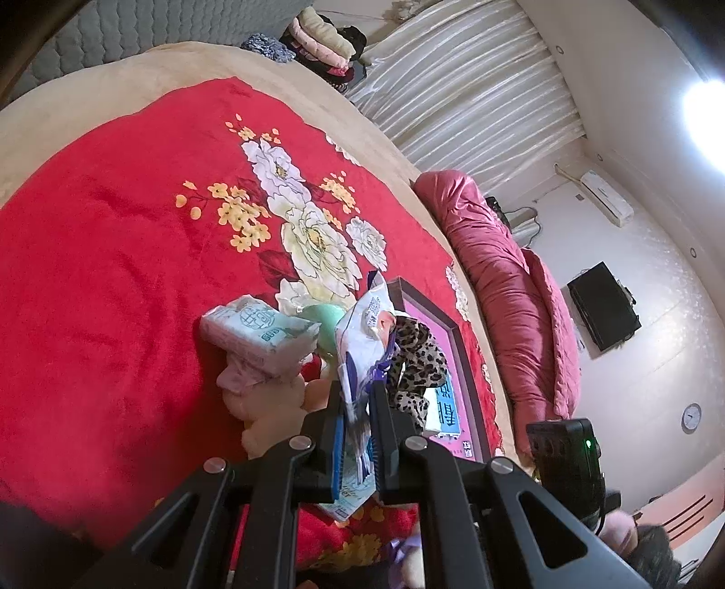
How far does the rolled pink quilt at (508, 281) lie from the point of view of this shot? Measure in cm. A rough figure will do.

It's about 96 cm away.

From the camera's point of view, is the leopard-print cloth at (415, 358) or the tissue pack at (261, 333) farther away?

Farther: the leopard-print cloth

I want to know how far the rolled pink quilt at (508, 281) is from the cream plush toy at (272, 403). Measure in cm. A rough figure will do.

I get 103 cm.

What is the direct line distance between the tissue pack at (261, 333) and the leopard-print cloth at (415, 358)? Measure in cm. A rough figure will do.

I'd say 12 cm.

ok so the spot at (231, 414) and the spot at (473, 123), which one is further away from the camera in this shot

It would be the spot at (473, 123).

